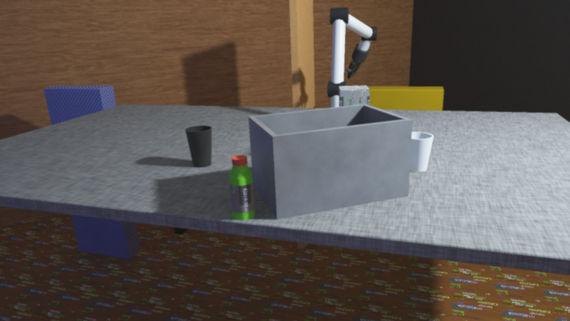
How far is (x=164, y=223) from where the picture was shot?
0.883 meters

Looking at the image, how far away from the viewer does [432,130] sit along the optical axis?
142.8 centimetres

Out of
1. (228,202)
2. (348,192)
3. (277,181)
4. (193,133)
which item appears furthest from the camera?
(193,133)

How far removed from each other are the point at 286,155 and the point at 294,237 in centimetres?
15.7

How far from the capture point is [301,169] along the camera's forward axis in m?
0.814

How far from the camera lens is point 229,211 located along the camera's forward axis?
2.874 ft

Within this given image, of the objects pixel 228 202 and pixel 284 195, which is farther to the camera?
pixel 228 202

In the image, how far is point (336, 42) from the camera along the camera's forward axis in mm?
1472

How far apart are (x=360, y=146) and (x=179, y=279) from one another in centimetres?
168.7

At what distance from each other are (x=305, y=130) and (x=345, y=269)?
143.7 centimetres

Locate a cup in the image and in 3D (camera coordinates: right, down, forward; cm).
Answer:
(200, 145), at (-23.0, -4.0, 112.9)

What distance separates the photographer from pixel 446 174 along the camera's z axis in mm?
1030

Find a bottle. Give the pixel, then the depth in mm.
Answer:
(242,189), 812 mm

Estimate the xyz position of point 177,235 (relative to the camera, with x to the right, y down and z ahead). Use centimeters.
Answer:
(-69.2, 48.4, 268.1)

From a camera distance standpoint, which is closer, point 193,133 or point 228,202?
point 228,202

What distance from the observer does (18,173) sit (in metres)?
1.170

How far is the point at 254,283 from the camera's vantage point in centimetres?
215.2

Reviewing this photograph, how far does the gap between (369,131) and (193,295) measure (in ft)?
5.156

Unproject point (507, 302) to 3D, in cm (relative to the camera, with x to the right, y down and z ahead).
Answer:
(103.0, 65.7, 192.9)
